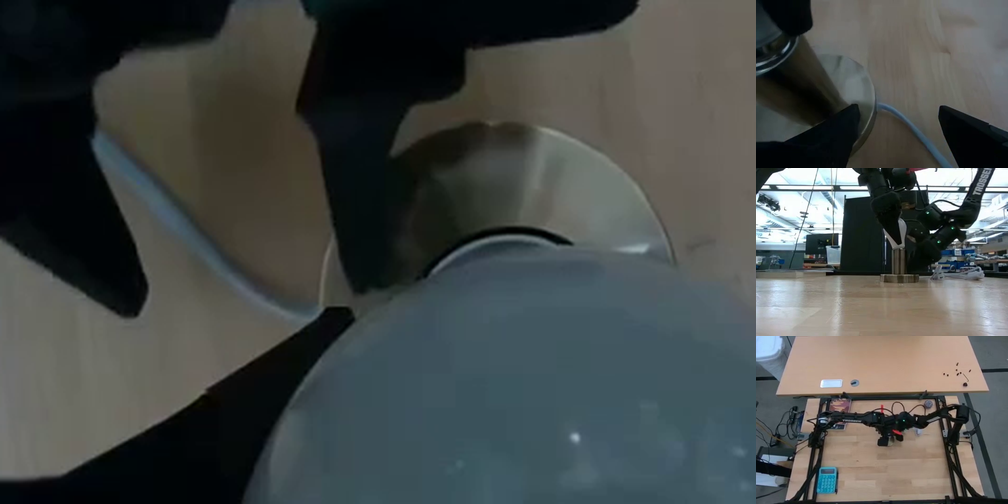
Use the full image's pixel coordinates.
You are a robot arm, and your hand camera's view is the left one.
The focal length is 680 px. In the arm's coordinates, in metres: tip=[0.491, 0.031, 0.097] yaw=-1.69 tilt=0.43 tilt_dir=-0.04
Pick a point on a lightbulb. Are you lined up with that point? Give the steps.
Lightbulb: at (570, 416)
Where the gripper would land: (524, 339)
Gap right in the picture: about 0.000 m
Gap up in the picture: about -0.002 m
Picture right, in the arm's axes = (cos(yaw), sin(yaw)) = (cos(-1.69), sin(-1.69)) = (-0.119, -0.993)
Picture up, in the arm's axes = (-sin(yaw), cos(yaw)) = (0.993, -0.119)
Move = gap right * picture right + gap up * picture up = 0.000 * (-0.119, -0.993) + (-0.002) * (0.993, -0.119) = (-0.002, 0.000) m
Goal = tip + move = (0.491, 0.031) + (-0.002, 0.000) = (0.489, 0.031) m
Distance to move = sqrt((-0.002)^2 + 0.000^2) = 0.002 m
Lined up (within 0.02 m)? 0.002 < 0.02, so yes
